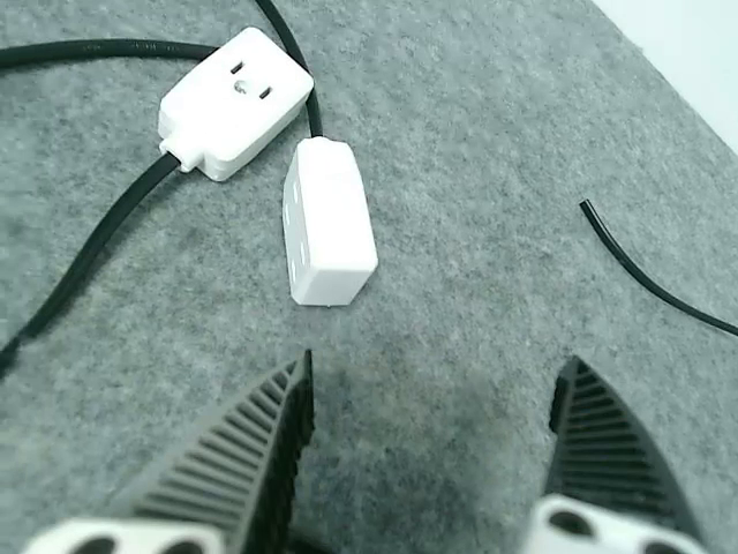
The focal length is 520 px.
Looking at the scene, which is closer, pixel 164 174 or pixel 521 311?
pixel 164 174

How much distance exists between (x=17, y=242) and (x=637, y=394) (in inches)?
9.77

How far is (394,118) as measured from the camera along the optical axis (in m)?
0.229

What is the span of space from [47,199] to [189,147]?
0.141 feet

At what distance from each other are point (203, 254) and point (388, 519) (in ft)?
0.337

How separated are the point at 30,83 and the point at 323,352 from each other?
12.4cm

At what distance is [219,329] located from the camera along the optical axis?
0.161 metres

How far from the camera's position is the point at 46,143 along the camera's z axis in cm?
15.7

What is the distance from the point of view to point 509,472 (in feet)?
0.628

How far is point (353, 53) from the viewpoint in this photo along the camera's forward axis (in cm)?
23.1

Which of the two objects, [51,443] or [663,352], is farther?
[663,352]

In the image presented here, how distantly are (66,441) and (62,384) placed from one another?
15mm

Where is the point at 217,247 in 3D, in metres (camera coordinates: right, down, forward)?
(-0.049, -0.010, 0.170)

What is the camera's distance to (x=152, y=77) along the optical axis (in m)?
0.181

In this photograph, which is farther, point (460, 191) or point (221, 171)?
point (460, 191)

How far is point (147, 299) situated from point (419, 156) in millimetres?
130

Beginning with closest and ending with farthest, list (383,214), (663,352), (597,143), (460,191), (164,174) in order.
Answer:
(164,174)
(383,214)
(460,191)
(663,352)
(597,143)

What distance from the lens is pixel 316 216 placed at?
0.513ft

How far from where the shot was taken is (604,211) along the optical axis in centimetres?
27.9

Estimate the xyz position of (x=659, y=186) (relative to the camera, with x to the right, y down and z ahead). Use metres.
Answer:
(0.177, -0.056, 0.315)

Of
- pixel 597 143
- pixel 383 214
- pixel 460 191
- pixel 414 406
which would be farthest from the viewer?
pixel 597 143

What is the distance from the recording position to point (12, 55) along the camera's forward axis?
0.157m

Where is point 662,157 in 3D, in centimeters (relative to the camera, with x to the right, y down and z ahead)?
(18.6, -7.6, 32.8)
